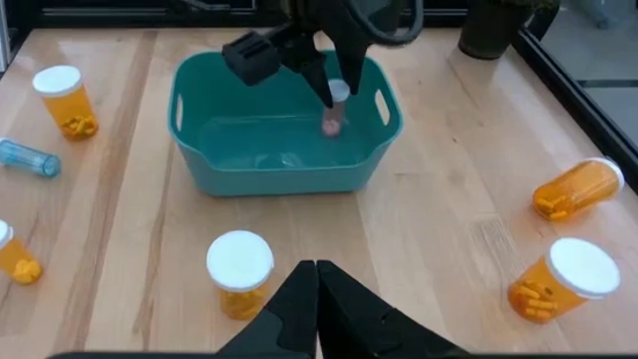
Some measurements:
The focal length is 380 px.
Where the small medicine bottle @ 241,255 currently is, that's where the teal bin @ 258,151 should go; what's the move in the camera's left/right, up/down and forward/back directions?
Answer:
0.2 inches to the left, 3.7 inches down, 6.0 inches back.
Based on the image, is the small medicine bottle more than 4 inches across? (Y/N)
Answer:
N.
